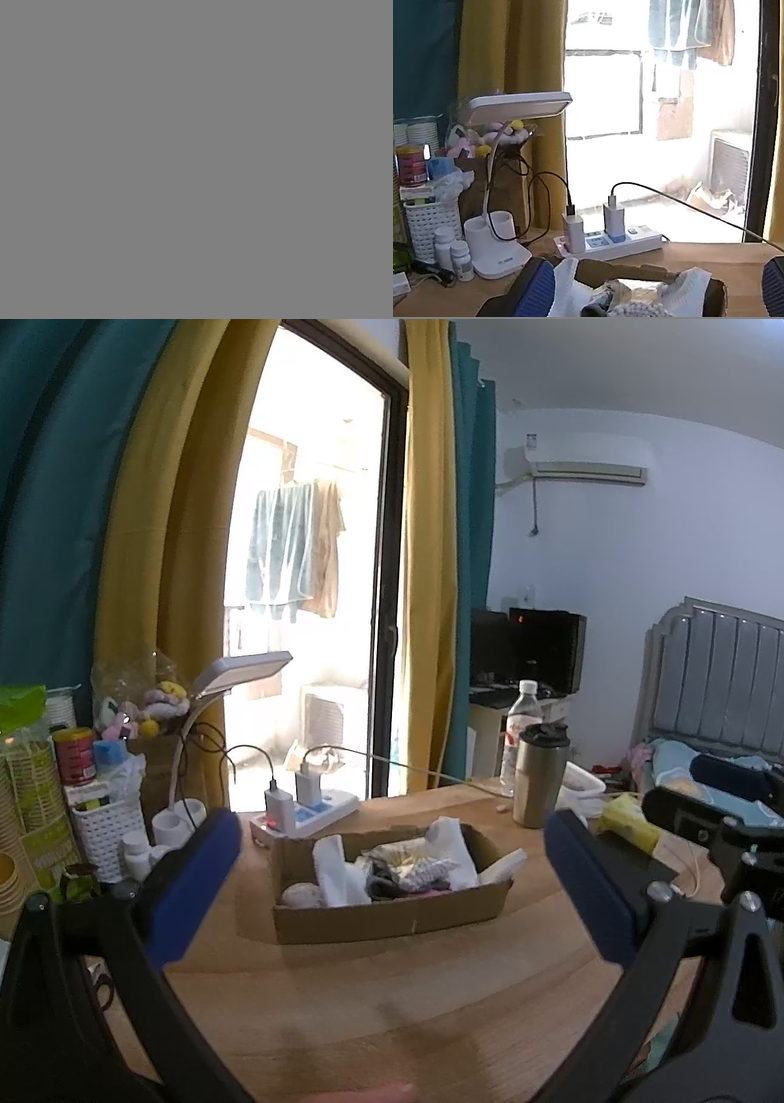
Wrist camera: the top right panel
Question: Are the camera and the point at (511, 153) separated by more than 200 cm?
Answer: No

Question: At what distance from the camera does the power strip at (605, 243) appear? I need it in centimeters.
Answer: About 61 cm

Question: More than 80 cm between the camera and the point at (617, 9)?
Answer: Yes

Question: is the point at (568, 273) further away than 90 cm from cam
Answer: No

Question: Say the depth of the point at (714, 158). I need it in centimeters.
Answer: About 231 cm

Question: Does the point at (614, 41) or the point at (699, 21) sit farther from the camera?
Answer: The point at (614, 41)

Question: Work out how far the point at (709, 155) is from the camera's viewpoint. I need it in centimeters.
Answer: About 233 cm

